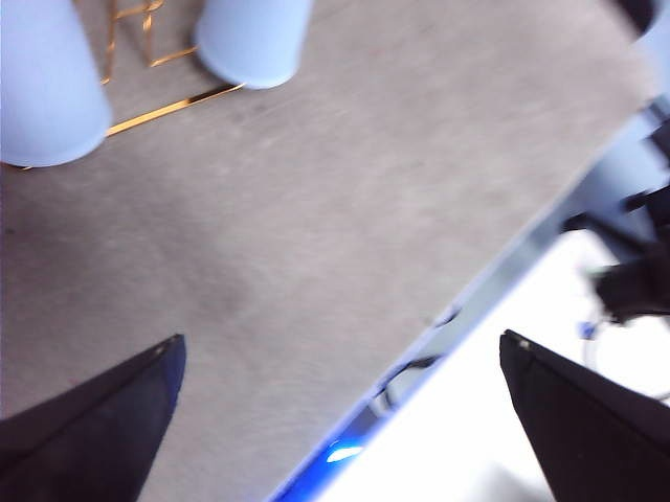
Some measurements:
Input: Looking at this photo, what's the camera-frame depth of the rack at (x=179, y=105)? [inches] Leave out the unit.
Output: 15.7
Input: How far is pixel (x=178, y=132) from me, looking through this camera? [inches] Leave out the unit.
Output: 15.4
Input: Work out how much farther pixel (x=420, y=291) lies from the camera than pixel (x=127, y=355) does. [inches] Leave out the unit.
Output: 4.4
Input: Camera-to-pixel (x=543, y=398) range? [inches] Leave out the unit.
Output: 4.3
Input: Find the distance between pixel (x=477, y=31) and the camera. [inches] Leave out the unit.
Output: 23.2
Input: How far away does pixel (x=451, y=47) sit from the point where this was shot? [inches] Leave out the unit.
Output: 22.1
